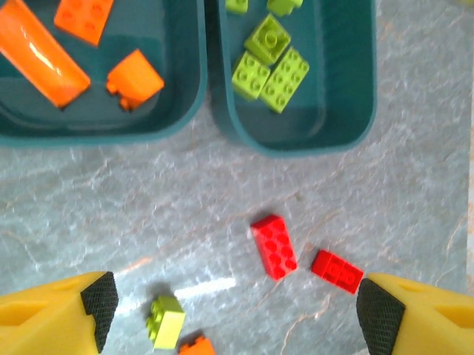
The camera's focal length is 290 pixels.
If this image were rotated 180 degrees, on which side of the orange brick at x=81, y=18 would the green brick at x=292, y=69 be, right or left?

left

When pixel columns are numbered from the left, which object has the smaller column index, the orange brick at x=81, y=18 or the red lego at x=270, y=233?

the orange brick

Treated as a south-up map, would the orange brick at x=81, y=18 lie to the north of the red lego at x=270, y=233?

no

